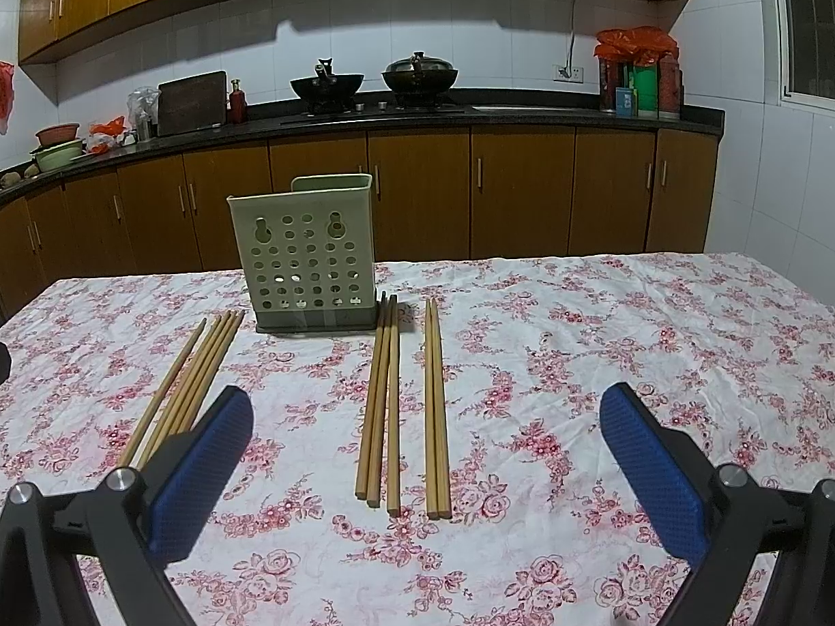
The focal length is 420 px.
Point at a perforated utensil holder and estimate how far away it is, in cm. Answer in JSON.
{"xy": [308, 239], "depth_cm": 37.0}
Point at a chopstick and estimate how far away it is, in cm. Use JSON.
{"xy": [179, 363], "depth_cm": 34.6}
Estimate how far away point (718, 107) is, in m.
1.48
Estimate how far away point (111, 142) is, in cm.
174.1
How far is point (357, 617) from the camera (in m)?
0.15
